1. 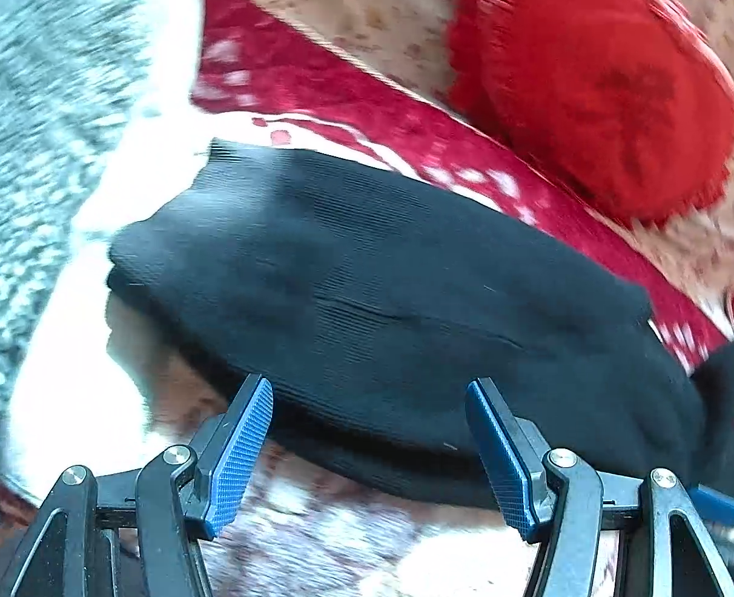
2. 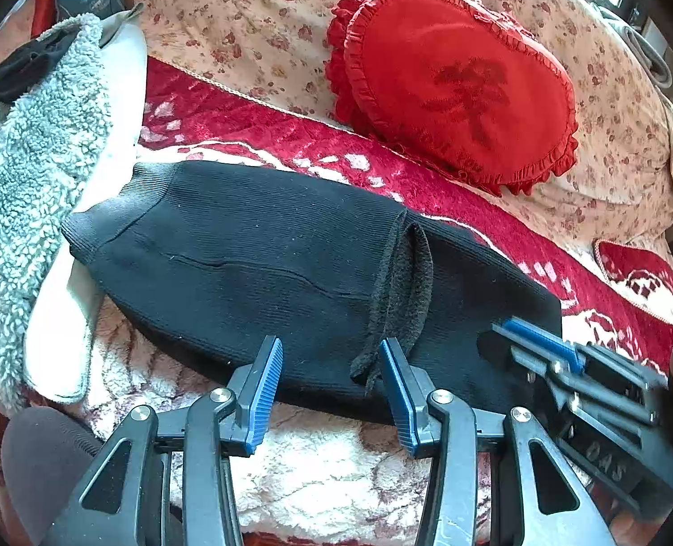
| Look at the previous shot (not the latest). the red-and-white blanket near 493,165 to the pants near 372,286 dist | 183 mm. |
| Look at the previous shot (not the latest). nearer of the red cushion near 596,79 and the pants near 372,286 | The pants. |
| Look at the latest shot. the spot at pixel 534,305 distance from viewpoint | 176 mm. |
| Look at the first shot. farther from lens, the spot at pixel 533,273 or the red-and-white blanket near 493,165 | The red-and-white blanket near 493,165. |
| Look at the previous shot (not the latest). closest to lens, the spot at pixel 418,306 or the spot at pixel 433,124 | The spot at pixel 418,306. |
